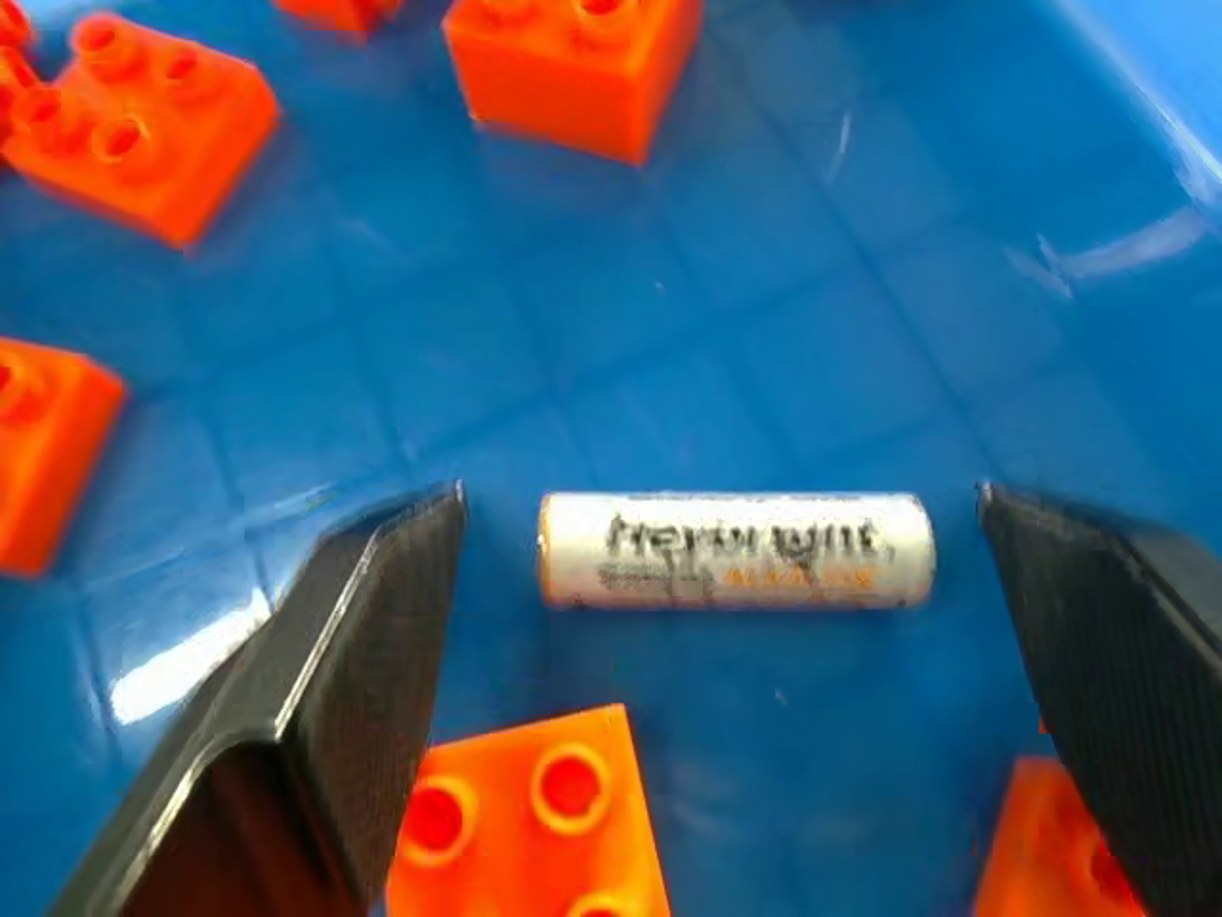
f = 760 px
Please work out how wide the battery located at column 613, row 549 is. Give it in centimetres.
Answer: 1.4 centimeters
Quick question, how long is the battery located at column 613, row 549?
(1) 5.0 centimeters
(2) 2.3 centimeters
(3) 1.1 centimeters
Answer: (1) 5.0 centimeters
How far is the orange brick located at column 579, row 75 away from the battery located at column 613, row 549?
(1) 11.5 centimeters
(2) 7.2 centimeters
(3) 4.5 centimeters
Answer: (2) 7.2 centimeters
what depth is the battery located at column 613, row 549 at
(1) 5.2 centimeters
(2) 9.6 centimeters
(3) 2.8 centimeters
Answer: (2) 9.6 centimeters
